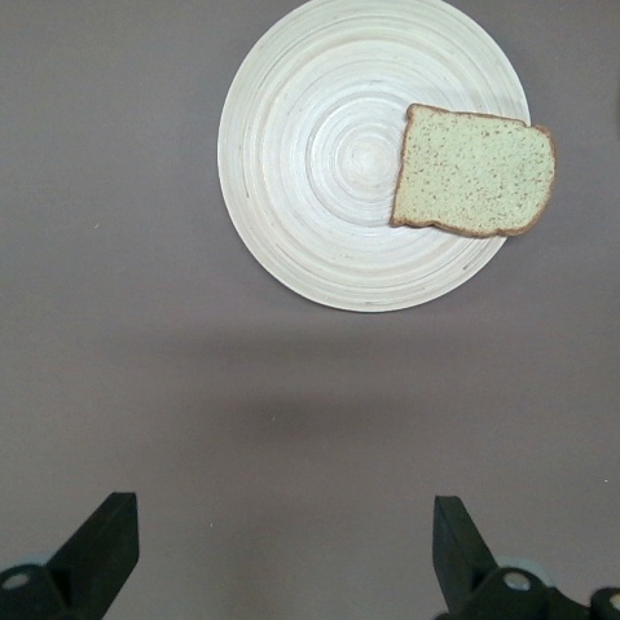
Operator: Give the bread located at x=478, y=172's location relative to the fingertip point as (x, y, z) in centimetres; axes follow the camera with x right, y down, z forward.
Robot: 15.9, -19.6, 30.7
